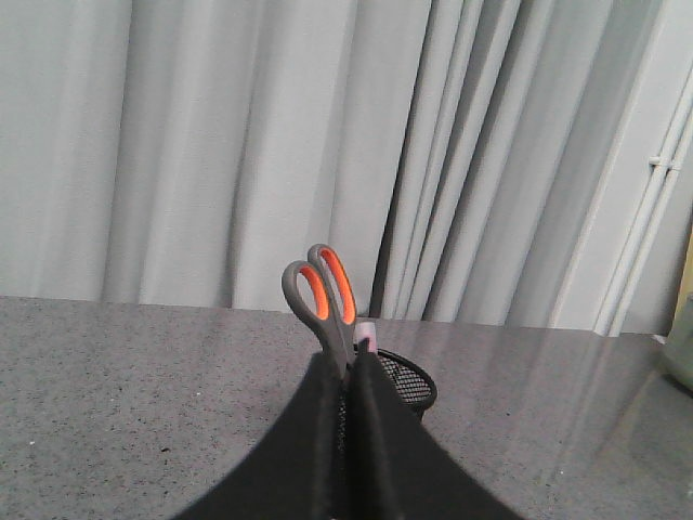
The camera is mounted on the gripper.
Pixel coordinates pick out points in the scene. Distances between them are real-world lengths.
The straight-line distance between the spot at (56, 207) and the spot at (375, 141) is 404 millimetres.
Of the spot at (363, 213) and the spot at (56, 207), the shallower in depth is the spot at (56, 207).
From the lens, the spot at (392, 187) is about 785 millimetres away.
Measured in 3D, the distance from the spot at (363, 213) to the spot at (392, 187) is 59 millimetres.
The range from the camera to the spot at (77, 216) is 557 millimetres.
The spot at (375, 141) is at a depth of 748 millimetres.
The estimated depth of the spot at (403, 156) from the camera is 781 millimetres.
Taking depth into account, the spot at (77, 216) and the spot at (403, 156) are 436 millimetres apart.
